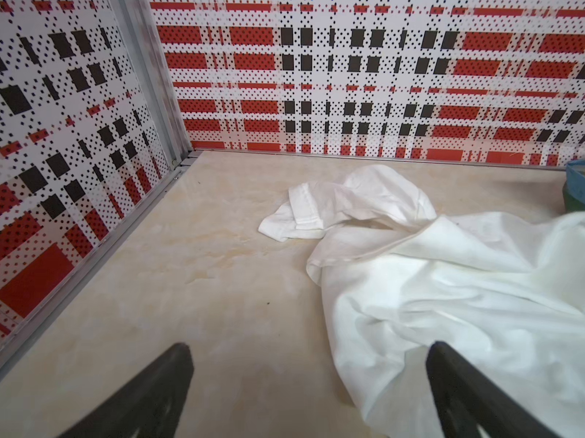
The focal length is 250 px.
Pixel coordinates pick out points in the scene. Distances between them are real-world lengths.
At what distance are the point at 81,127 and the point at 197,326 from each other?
29.9 cm

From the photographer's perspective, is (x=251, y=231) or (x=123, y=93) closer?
(x=251, y=231)

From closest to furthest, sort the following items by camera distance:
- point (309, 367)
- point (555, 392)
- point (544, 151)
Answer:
point (555, 392) → point (309, 367) → point (544, 151)

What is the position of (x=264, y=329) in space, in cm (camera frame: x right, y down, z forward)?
(-2.4, 9.0, 21.7)

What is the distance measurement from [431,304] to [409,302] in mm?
14

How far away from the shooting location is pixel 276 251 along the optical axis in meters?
0.28

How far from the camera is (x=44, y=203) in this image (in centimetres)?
30.2

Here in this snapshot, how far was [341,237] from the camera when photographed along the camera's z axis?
8.97 inches

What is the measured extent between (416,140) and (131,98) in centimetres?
50.8

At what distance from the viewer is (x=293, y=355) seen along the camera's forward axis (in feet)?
0.66

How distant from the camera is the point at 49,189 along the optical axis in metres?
0.31

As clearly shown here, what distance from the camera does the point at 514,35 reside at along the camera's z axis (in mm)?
345

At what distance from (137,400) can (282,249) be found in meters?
0.22

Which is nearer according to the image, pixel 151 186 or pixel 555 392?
pixel 555 392

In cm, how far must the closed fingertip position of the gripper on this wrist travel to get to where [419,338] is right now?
10.3

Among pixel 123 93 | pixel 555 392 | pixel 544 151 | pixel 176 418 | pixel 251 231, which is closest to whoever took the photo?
pixel 176 418

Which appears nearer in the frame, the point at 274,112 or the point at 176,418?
the point at 176,418

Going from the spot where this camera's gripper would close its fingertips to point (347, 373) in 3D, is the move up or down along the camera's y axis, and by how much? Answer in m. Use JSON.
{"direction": "down", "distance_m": 0.048}

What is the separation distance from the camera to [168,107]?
461 millimetres

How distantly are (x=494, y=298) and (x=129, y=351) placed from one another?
277mm

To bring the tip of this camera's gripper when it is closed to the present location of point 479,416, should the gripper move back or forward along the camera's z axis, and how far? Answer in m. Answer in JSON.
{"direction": "back", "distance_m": 0.031}

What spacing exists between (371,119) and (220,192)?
303 millimetres

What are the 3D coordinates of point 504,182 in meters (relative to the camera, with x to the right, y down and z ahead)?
(0.339, -0.055, 0.370)

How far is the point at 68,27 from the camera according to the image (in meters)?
0.31

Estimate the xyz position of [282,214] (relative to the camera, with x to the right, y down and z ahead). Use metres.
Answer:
(-0.012, -0.006, 0.325)

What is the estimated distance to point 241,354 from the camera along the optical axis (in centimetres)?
20.3

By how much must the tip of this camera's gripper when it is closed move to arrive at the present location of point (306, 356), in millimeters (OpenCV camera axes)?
(6, 54, 105)
